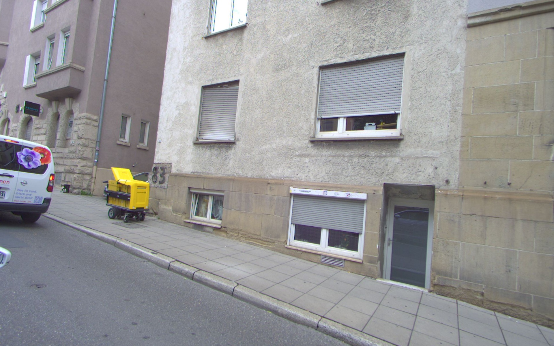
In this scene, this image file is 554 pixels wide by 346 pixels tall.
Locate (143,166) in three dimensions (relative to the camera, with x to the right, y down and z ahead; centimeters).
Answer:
(-691, -72, 1463)

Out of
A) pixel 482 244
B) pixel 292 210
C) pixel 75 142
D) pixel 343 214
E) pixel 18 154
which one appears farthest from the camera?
pixel 75 142

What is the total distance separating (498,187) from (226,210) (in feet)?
19.0

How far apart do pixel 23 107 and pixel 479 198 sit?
71.4 ft

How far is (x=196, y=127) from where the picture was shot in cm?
867

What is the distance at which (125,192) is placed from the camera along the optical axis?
821 cm

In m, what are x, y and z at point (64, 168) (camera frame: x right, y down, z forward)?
(-9.53, -0.54, 12.68)

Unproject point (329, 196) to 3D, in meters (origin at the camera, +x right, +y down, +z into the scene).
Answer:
(1.10, 0.33, 6.12)

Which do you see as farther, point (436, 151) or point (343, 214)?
point (343, 214)

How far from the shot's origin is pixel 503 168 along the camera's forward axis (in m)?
4.71

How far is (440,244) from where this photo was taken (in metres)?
5.00

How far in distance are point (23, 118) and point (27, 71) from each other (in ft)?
8.79

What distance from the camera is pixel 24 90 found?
641 inches

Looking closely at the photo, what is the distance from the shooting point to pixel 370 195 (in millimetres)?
5677

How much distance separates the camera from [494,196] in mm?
4703

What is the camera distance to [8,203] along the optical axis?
5.76 metres

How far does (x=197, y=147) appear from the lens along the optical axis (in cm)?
854

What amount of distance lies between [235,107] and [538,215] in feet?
22.4

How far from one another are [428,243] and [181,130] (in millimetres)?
7434

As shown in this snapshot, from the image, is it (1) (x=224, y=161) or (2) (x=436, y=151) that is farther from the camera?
(1) (x=224, y=161)

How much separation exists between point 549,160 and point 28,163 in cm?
964

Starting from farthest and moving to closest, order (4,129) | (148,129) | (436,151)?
(4,129) > (148,129) > (436,151)

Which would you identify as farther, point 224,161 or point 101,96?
point 101,96
